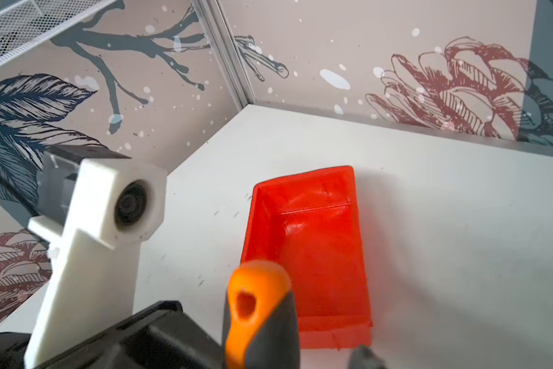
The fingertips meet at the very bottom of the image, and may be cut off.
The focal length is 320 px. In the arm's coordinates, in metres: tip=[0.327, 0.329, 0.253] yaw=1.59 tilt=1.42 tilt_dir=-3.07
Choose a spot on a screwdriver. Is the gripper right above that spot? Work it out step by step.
Screwdriver: pixel (260, 342)
Going straight down, the gripper lands at: (237, 364)
Gap right in the picture: about 0.008 m
Gap up in the picture: about 0.003 m
Picture right, in the arm's axes = (cos(yaw), sin(yaw)) = (cos(1.59), sin(1.59)) = (-0.019, 1.000)
Picture up, in the arm's axes = (-sin(yaw), cos(yaw)) = (-1.000, -0.019)
Move = gap right * picture right + gap up * picture up = 0.008 * (-0.019, 1.000) + 0.003 * (-1.000, -0.019) = (-0.003, 0.008) m
New position = tip + move = (0.327, 0.329) + (-0.003, 0.008) = (0.324, 0.337) m
Distance to move = sqrt((-0.003)^2 + 0.008^2) = 0.009 m
Lined up (within 0.02 m)? 0.009 < 0.02, so yes
